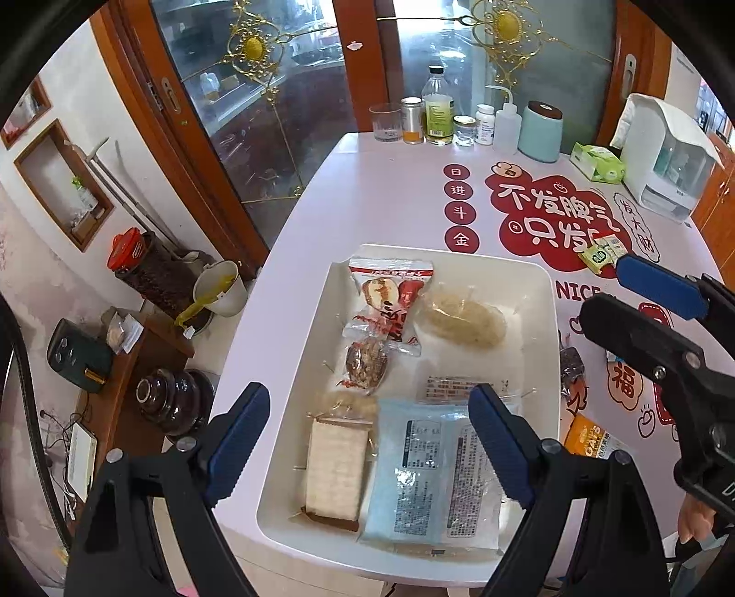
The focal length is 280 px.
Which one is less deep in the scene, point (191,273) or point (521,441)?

Point (521,441).

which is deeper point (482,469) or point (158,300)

Point (158,300).

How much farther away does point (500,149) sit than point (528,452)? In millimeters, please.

472 mm.

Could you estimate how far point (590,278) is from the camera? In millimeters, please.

346 mm.

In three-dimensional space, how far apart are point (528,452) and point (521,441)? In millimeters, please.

5 mm.

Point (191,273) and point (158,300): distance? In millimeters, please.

235 mm.

